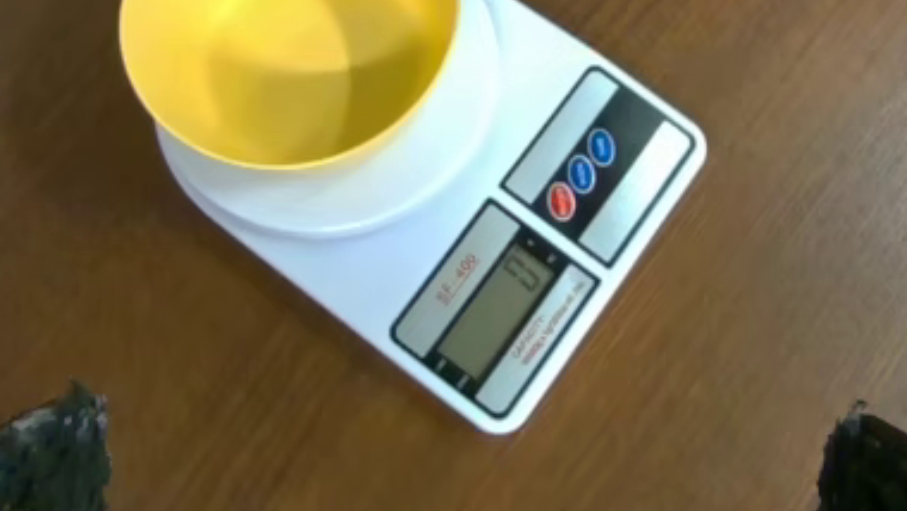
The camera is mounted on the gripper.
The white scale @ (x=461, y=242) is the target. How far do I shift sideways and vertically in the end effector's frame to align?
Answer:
left 6 millimetres, down 88 millimetres
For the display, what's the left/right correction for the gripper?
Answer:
right 11 millimetres
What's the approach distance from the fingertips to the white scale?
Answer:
~196 millimetres
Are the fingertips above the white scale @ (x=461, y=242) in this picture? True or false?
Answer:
false
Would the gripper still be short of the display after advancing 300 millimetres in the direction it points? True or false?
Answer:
false
